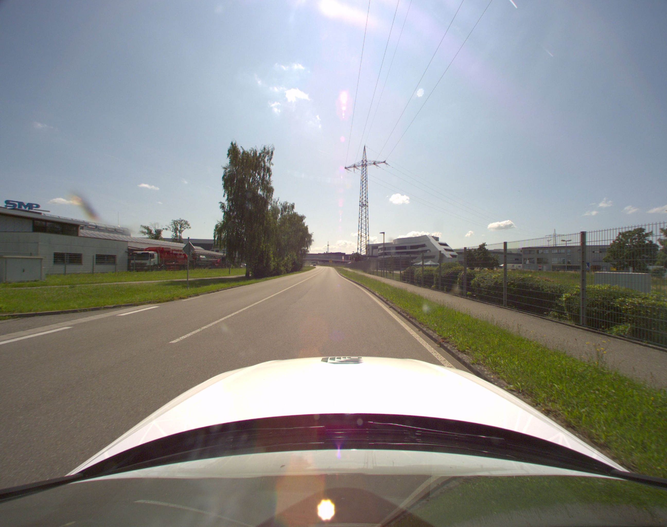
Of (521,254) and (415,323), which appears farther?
(521,254)

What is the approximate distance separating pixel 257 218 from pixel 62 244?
21337 mm

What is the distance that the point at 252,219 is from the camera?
25.9 metres

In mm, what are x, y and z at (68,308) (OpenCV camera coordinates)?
(-8868, 1525, 8219)

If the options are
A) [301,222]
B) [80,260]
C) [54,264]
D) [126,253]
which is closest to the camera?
[54,264]

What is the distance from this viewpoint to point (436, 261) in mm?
13454

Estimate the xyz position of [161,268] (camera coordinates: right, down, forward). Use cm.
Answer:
(-2477, 89, 3494)

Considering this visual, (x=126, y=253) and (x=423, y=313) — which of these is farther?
(x=126, y=253)

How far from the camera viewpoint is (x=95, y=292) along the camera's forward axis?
38.1 ft

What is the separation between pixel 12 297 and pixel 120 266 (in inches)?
1196

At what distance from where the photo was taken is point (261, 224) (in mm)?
26527

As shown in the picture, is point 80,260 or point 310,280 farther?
point 80,260

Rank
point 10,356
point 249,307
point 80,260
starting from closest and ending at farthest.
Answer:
1. point 10,356
2. point 249,307
3. point 80,260

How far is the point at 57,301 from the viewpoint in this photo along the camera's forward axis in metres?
9.37

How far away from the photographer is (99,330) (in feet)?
20.2

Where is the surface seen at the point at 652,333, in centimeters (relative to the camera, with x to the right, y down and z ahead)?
(670, 151, 532)

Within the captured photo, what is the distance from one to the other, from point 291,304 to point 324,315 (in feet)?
9.21

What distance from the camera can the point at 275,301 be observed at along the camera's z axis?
1057cm

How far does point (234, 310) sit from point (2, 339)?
496 centimetres

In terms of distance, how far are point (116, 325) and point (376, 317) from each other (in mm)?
7052

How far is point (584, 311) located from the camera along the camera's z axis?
5.48 m

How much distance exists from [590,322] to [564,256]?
7.46 feet

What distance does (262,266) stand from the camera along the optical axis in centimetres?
3032
